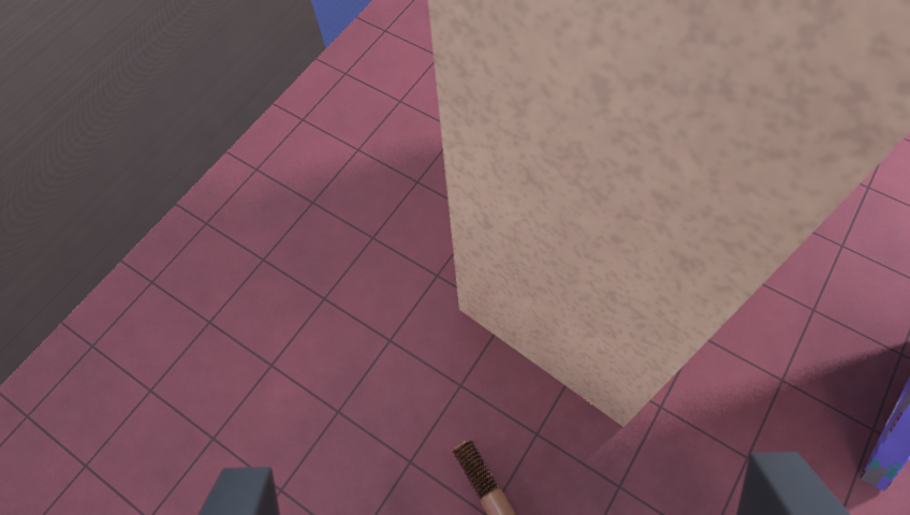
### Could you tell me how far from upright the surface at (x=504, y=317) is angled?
0 deg

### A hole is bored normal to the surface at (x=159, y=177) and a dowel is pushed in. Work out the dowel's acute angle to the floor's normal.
90 deg

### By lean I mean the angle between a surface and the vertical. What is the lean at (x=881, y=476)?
0 deg

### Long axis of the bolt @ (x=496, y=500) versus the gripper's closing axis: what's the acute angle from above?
61 deg

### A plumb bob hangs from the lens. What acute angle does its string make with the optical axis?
26 deg

